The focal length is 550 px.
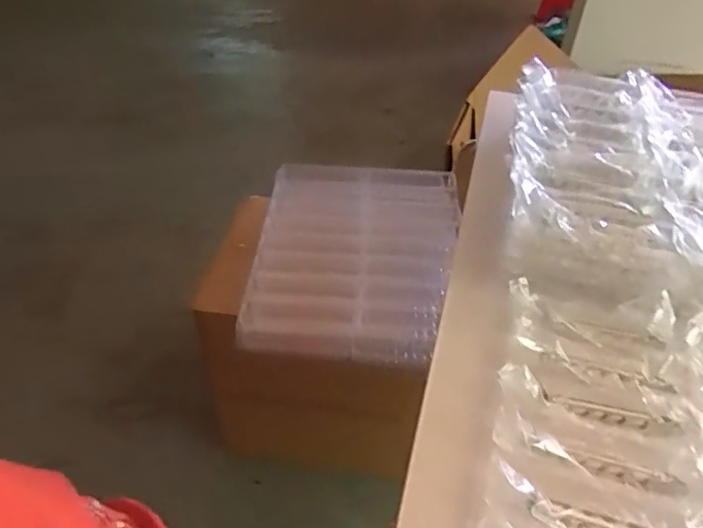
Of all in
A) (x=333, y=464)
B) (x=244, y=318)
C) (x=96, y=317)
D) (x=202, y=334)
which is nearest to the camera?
(x=244, y=318)

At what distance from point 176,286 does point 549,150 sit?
143.8cm

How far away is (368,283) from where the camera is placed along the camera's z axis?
0.860 m

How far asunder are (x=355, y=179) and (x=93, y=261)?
116.5 cm

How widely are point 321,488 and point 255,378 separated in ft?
0.905

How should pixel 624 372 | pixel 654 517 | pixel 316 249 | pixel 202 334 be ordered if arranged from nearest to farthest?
pixel 654 517, pixel 624 372, pixel 316 249, pixel 202 334

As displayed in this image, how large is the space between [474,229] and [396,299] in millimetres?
208

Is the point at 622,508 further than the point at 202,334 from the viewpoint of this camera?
No

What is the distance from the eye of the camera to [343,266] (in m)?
0.882

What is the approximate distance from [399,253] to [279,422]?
18.54 inches

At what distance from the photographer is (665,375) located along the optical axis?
510mm

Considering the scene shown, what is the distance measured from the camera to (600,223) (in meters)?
0.561

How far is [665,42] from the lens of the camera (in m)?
1.656

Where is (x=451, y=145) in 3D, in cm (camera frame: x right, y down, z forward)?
(26.5, -31.4, 146.4)

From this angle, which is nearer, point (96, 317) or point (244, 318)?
point (244, 318)

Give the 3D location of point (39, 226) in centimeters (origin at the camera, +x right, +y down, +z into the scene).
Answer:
(-99.0, -11.9, 175.2)

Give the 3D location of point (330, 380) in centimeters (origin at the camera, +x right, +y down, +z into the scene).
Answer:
(-4.2, 22.9, 109.0)

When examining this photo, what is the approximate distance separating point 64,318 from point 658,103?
1.831 metres

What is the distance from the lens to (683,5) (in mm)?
1578

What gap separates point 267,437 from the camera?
1156mm

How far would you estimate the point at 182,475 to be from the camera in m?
1.190

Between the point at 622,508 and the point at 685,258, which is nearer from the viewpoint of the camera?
the point at 622,508

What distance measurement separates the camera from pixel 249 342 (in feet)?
2.541
